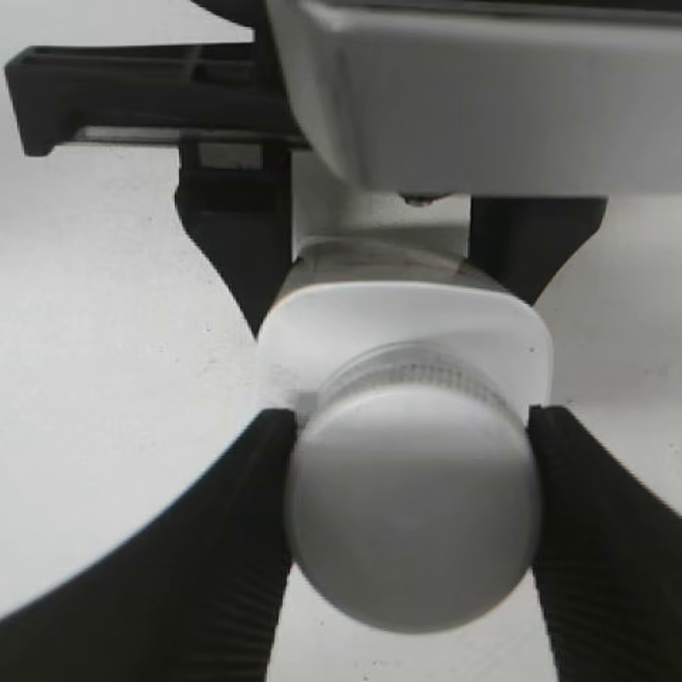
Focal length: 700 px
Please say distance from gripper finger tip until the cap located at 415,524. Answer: 24 mm.
